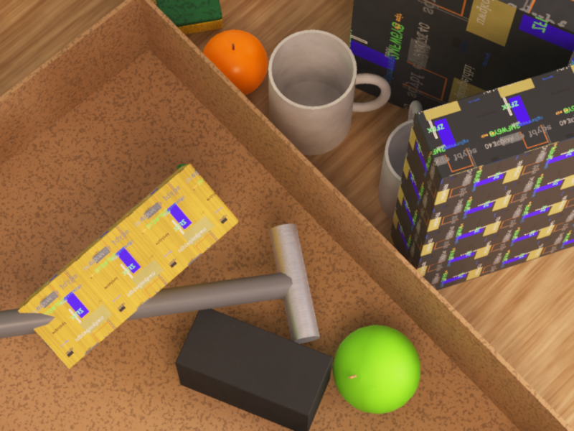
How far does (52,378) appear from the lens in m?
1.435

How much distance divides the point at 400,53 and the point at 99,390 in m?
0.438

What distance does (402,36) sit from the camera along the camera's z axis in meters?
1.404

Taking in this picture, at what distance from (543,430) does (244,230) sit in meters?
0.359

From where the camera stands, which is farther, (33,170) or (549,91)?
(33,170)

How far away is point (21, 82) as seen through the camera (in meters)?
1.417

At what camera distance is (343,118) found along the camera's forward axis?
1.469m

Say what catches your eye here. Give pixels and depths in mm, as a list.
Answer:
- hammer (219, 294): 1358 mm
- mug (316, 82): 1547 mm

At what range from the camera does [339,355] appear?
1.384 metres

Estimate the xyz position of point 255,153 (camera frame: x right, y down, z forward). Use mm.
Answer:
(-33, -63, 1506)

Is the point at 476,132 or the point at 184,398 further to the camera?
the point at 184,398

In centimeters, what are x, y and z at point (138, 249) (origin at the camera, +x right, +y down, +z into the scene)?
(-13.4, 3.1, 132.6)

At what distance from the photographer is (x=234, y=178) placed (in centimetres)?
151.0

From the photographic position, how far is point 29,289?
1.467 meters

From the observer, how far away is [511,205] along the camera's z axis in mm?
1292

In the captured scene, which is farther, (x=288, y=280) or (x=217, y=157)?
(x=217, y=157)

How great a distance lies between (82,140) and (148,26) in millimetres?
136

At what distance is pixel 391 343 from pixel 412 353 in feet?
0.079
